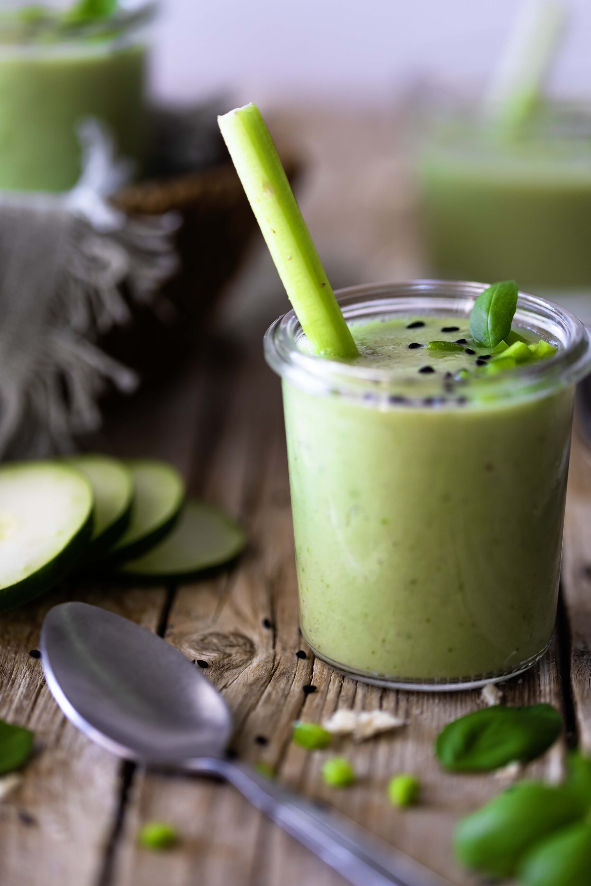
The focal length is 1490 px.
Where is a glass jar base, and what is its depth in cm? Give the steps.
Position in the image: (431, 683)
Edge pixels: (320, 660), (547, 651)
Apparent span = sqrt((547 - 320)^2 + (660 - 651)^2) = 227 px
Physical span: about 5.2 cm
Distance from the camera = focal length * physical span / apparent span = 1490 * 5.2 / 227 = 34.1 cm
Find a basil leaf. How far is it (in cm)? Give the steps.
Position in the image: (513, 826)
Edge pixels: (457, 858), (571, 794)
Apparent span = sqrt((571 - 457)^2 + (858 - 794)^2) = 131 px
Physical span: about 2.5 cm
Distance from the camera = focal length * physical span / apparent span = 1490 * 2.5 / 131 = 28.4 cm
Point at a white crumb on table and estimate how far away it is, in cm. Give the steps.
Position in the image: (361, 723)
Edge pixels: (322, 724), (406, 722)
Apparent span = sqrt((406 - 322)^2 + (724 - 722)^2) = 84 px
Physical span: about 1.8 cm
Distance from the camera = focal length * physical span / apparent span = 1490 * 1.8 / 84 = 31.9 cm
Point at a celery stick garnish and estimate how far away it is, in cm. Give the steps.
Position in the image: (285, 232)
Edge pixels: (234, 110), (338, 356)
Apparent span = sqrt((338 - 234)^2 + (356 - 110)^2) = 267 px
Physical span: about 6.0 cm
Distance from the camera = focal length * physical span / apparent span = 1490 * 6.0 / 267 = 33.5 cm
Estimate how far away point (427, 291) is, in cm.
36.4
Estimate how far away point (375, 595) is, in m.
0.335
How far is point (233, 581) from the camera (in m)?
0.400
